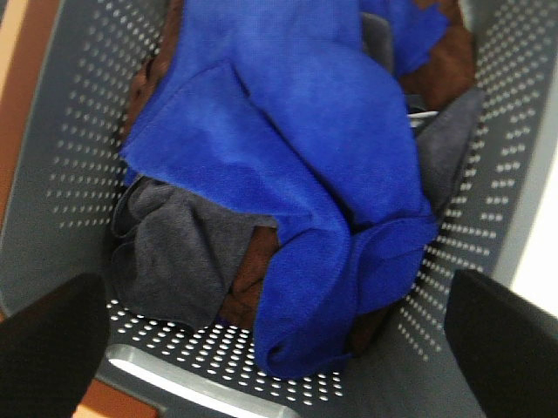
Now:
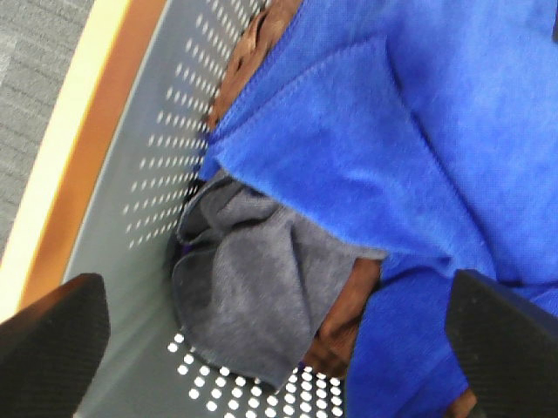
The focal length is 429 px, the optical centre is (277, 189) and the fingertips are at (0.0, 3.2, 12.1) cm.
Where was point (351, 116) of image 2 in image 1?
[214, 116]
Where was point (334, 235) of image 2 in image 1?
[223, 207]
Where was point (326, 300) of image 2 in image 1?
[233, 262]
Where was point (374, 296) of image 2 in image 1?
[273, 257]
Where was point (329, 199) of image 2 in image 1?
[212, 179]
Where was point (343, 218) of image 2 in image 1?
[226, 191]
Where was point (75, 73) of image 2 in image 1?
out of view
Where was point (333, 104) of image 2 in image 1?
[201, 110]
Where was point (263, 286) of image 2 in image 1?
[176, 254]
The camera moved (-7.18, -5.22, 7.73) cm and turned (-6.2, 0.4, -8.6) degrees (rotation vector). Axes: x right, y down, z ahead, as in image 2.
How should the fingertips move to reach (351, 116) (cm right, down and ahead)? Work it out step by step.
In image 1: (214, 116)
Lens distortion: small
With the camera's turn undone = (214, 116) rotated by (6.2, -0.4, 8.6) degrees = (225, 58)
Disparity in x = 225 − 351 = -126 px
Pixels from centre = 225 − 277 = -52 px
Depth = (focal length × move right − pixels from centre × move ahead) ÷ disparity = (429 × (-7.18) − (-52) × 7.73) ÷ (-126) = (-3080.22 − (-401.96)) ÷ (-126) = -2678.26 ÷ (-126) = 21.3 cm
Right of the camera = (x − centre x) × depth ÷ focal length = (351 − 277) × 21.3 ÷ 429 = 3.7 cm
Down from the camera = (y − centre y) × depth ÷ focal length = (116 − 189) × 21.3 ÷ 429 = -3.6 cm
From the fingertips = (right, down, depth) − fingertips = (3.7, -3.6, 21.3) − (0.0, 3.2, 12.1) = (3.7, -6.8, 9.2) cm
Would closing now pinch that exact spot? no
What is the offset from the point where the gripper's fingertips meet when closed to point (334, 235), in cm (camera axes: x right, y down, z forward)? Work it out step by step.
In image 1: (223, 207)
Lens distortion: small
With the camera's turn undone = (223, 207) rotated by (6.2, -0.4, 8.6) degrees = (221, 152)
Disparity in x = 221 − 334 = -113 px
Pixels from centre = 221 − 277 = -56 px
Depth = (focal length × move right − pixels from centre × move ahead) ÷ disparity = (429 × (-7.18) − (-56) × 7.73) ÷ (-113) = (-3080.22 − (-432.88)) ÷ (-113) = -2647.34 ÷ (-113) = 23.4 cm
Right of the camera = (x − centre x) × depth ÷ focal length = (334 − 277) × 23.4 ÷ 429 = 3.1 cm
Down from the camera = (y − centre y) × depth ÷ focal length = (235 − 189) × 23.4 ÷ 429 = 2.5 cm
From the fingertips = (right, down, depth) − fingertips = (3.1, 2.5, 23.4) − (0.0, 3.2, 12.1) = (3.1, -0.7, 11.3) cm
Would closing now pinch that exact spot? no
